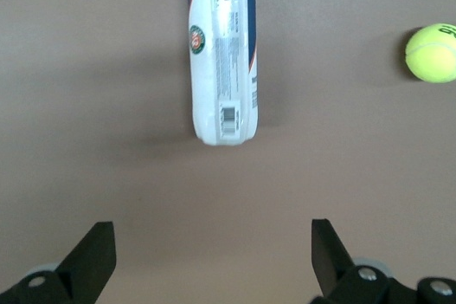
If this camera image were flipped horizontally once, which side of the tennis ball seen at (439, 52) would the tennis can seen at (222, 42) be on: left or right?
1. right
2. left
1. right
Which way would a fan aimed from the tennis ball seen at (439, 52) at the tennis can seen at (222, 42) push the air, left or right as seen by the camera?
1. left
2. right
1. left
